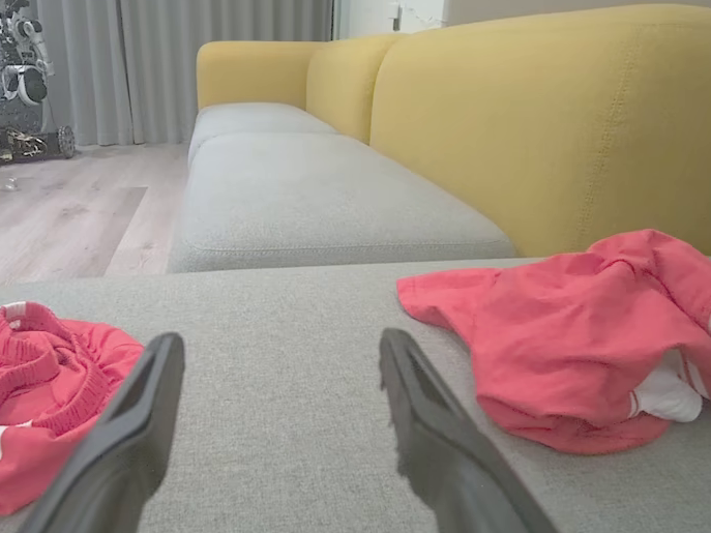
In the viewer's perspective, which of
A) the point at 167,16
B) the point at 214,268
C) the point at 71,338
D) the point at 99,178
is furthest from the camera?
the point at 167,16

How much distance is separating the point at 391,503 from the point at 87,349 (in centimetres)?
24.8

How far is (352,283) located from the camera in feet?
1.753

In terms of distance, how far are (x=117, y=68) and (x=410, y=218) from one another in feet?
10.820

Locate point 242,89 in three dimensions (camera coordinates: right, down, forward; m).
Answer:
(-0.630, -0.984, 2.828)

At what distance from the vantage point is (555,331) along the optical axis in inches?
12.85

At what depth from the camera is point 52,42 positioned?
3188mm

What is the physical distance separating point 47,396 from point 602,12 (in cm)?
95.2

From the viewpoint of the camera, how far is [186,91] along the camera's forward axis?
3.549 metres

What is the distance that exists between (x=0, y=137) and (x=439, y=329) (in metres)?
3.254

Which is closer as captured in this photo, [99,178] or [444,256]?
[444,256]

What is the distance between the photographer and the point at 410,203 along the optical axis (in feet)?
3.046

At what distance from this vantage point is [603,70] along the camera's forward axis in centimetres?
78.3

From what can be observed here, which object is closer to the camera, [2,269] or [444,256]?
[444,256]

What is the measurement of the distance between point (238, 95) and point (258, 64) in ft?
0.640

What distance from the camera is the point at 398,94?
5.019 feet

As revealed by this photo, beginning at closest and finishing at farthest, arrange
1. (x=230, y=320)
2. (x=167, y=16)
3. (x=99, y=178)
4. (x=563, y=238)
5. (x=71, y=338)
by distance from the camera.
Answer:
1. (x=71, y=338)
2. (x=230, y=320)
3. (x=563, y=238)
4. (x=99, y=178)
5. (x=167, y=16)

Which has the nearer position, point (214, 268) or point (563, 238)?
point (214, 268)

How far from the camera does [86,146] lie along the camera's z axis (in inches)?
134.99

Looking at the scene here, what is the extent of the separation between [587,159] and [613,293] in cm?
51.8

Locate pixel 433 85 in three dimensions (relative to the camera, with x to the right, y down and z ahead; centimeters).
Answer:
(18.3, -43.8, 130.4)

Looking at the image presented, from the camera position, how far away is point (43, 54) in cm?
293.5

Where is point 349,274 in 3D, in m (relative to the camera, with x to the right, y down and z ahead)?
(-0.008, 0.010, 0.561)
